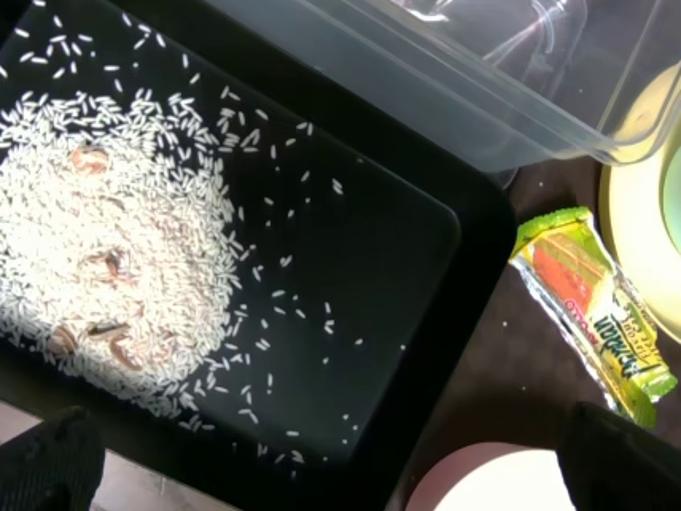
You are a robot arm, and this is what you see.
Q1. How much distance separates the camera from the black tray @ (371,280)? Reply in plain English.
A1. Depth: 10.9 inches.

Q2. How much distance separates the camera from the spot at pixel (137,311)? Reply in plain English.
A2. Depth: 9.8 inches.

Q3. How much distance separates the camera from the spot at pixel (444,444)? Reply in plain English.
A3. Depth: 11.2 inches.

Q4. How much distance separates the camera from the spot at pixel (670,344)? Reply in plain English.
A4. Depth: 12.6 inches.

Q5. How much distance separates the camera from the spot at pixel (361,395)? Reply in plain English.
A5. Depth: 10.8 inches.

